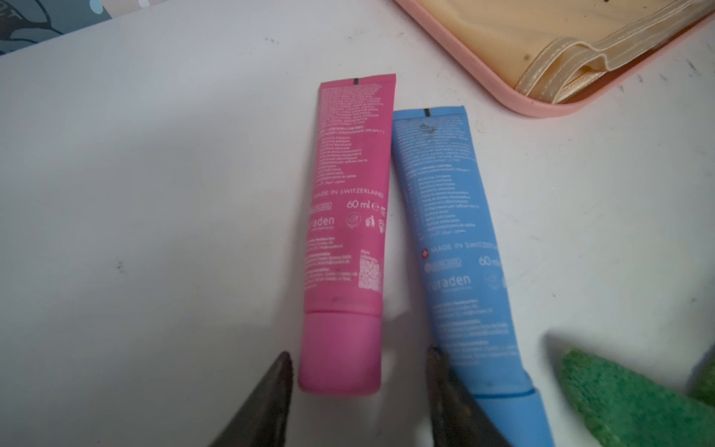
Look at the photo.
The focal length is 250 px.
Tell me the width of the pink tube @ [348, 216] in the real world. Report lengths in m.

Around 0.032 metres, I'd say.

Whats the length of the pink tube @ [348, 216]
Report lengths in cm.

I'd say 14.7 centimetres.

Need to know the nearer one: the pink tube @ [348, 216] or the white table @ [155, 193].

Looks like the pink tube.

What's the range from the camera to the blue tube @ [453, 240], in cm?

Depth: 9.9 centimetres.

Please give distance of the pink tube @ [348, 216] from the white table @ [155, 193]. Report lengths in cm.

approx 10.4 centimetres

